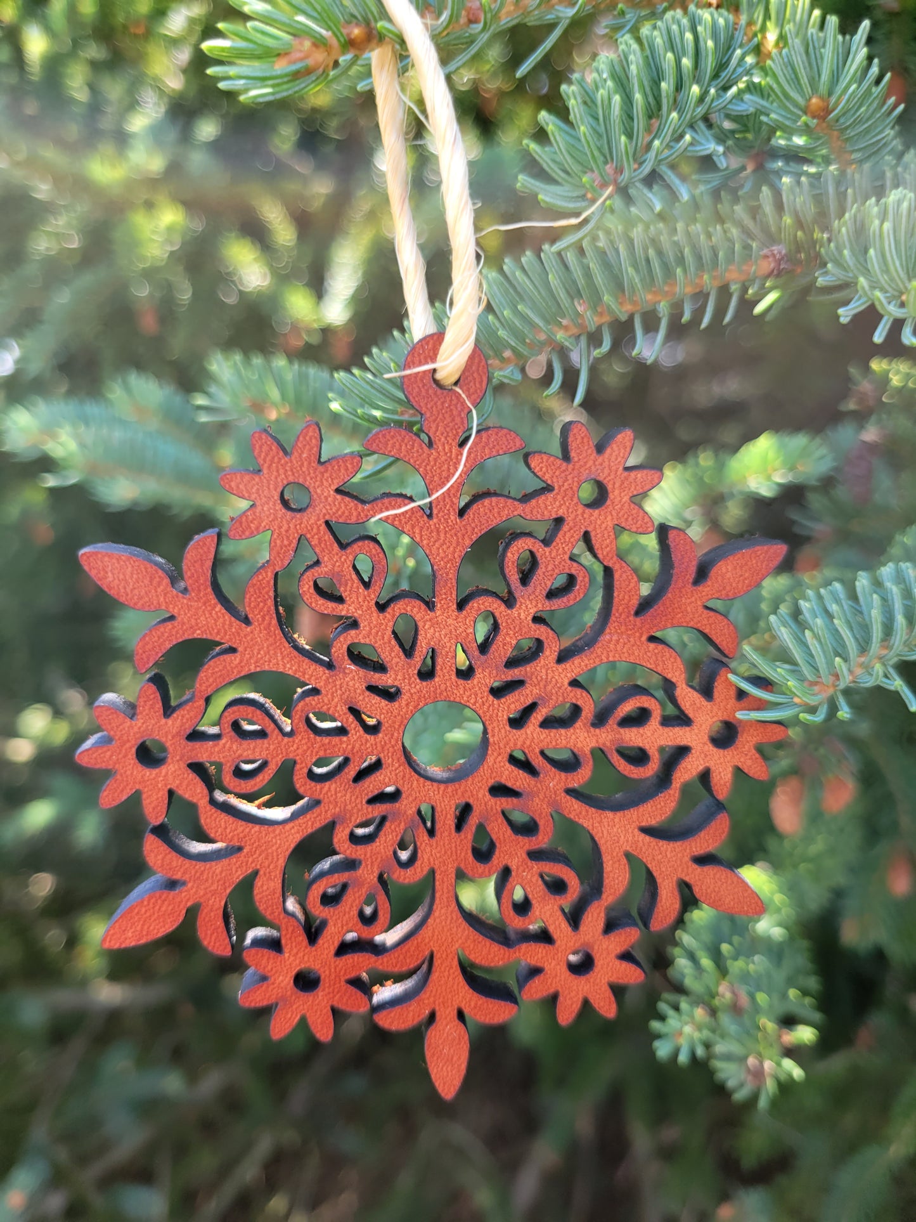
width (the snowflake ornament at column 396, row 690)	8.9 centimeters
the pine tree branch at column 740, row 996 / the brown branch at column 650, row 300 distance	9.9 centimeters
